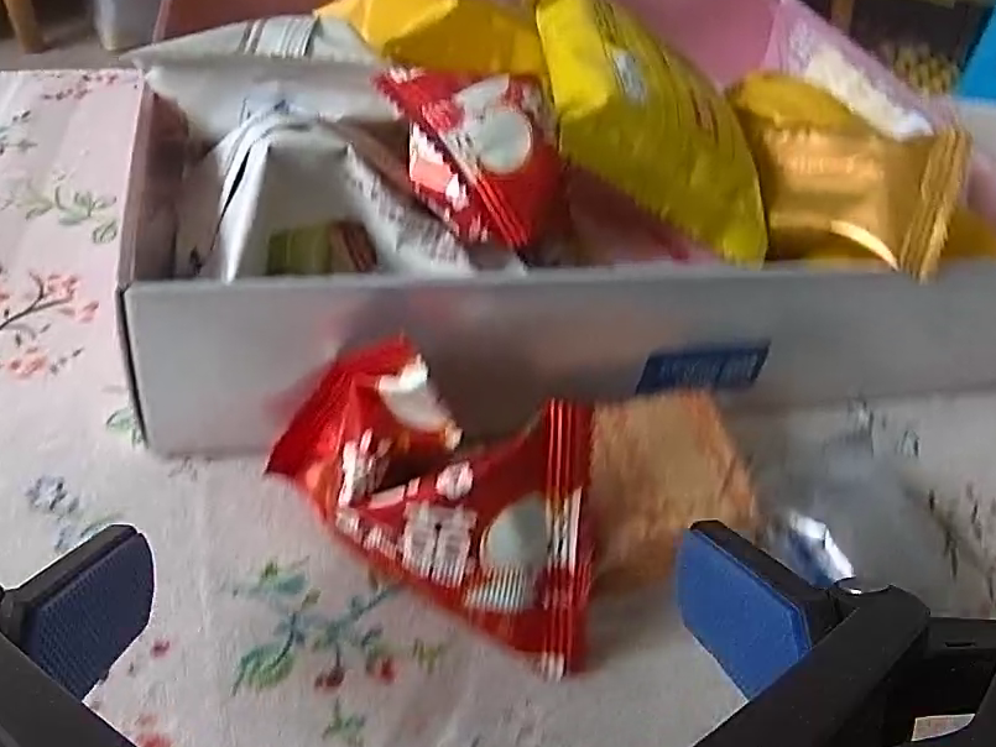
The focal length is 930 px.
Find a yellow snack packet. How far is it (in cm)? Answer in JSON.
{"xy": [646, 120], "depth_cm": 20.7}
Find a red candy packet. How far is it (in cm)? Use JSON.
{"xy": [480, 528], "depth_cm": 15.9}
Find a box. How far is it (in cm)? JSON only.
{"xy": [219, 355], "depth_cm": 17.9}
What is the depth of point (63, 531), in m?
0.178
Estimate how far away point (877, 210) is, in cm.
20.3
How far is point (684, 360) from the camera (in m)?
0.200
